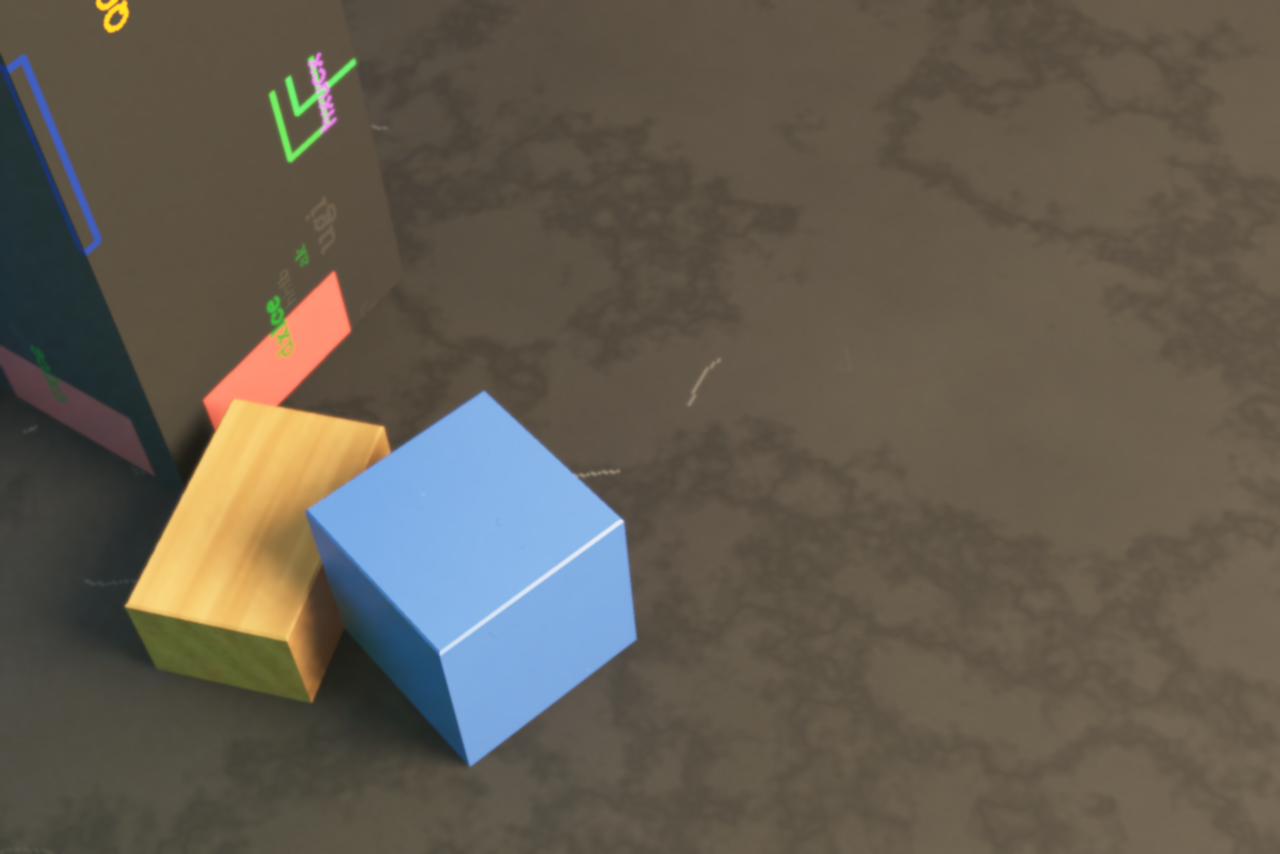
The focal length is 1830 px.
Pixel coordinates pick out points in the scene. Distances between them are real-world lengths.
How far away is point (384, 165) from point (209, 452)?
11.1 centimetres

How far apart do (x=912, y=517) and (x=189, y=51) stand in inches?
6.66

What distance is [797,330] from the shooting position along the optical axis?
1.348 feet

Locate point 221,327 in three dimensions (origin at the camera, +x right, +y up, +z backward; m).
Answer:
(-0.086, 0.020, -0.375)

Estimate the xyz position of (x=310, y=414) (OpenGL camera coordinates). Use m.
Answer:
(-0.067, 0.003, -0.372)

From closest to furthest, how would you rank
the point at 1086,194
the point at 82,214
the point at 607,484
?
the point at 82,214, the point at 607,484, the point at 1086,194

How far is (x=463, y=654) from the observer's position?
0.321 meters

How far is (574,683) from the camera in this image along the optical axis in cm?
35.6

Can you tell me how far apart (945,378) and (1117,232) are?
0.199 ft

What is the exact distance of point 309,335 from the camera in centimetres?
40.4

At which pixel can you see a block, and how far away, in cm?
(252, 553), 35.2 cm

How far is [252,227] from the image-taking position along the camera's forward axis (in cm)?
37.0

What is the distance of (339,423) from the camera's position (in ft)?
1.216

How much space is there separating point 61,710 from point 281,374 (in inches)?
3.39

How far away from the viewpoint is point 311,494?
1.181 feet

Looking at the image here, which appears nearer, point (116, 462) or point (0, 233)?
point (0, 233)

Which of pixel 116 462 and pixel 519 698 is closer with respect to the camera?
pixel 519 698

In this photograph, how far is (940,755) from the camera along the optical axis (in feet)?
1.130
